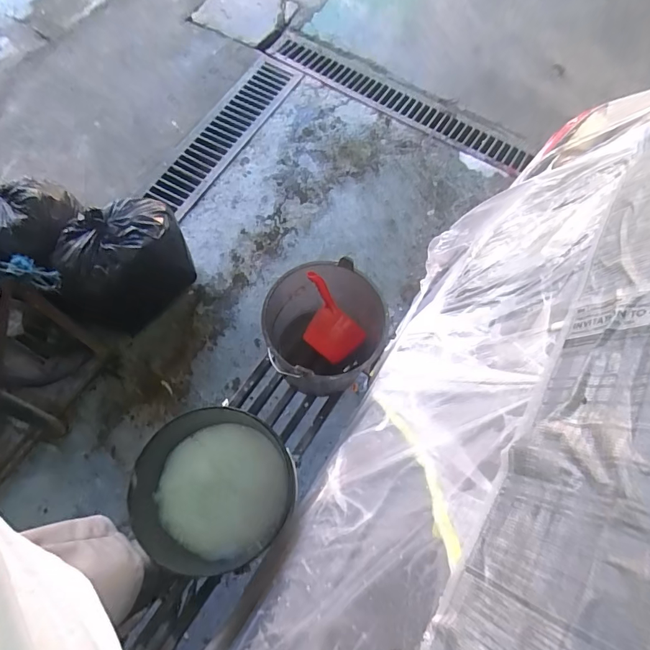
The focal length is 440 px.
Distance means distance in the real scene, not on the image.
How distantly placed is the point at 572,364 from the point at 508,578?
0.866 feet

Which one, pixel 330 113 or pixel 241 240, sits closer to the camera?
pixel 241 240

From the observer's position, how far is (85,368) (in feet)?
6.397

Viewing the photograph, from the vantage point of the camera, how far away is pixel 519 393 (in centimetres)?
59.6

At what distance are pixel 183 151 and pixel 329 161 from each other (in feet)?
2.608

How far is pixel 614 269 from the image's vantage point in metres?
0.598

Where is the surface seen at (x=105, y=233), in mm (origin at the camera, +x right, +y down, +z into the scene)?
(-841, -348, 1672)

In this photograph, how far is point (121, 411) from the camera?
1.883m

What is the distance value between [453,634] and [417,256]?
78.91 inches

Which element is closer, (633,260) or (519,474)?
(519,474)

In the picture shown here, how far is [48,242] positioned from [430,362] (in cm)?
158.7

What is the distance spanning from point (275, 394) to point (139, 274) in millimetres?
822

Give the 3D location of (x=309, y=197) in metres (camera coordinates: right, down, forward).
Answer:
(-0.081, -0.680, 2.327)

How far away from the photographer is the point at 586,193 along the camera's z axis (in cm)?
79.7

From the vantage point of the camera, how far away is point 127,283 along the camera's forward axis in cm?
169.1

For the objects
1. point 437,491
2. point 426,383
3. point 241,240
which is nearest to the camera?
point 437,491

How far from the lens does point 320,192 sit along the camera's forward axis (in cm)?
234.2

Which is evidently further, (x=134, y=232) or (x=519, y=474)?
(x=134, y=232)

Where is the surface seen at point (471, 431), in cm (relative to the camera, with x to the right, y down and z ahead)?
(20.9, 15.2, 62.2)

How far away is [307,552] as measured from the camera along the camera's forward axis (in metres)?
0.755

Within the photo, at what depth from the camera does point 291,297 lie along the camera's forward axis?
3.929ft

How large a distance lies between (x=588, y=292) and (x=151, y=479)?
830 mm

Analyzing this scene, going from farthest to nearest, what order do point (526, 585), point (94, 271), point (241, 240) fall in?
point (241, 240) → point (94, 271) → point (526, 585)
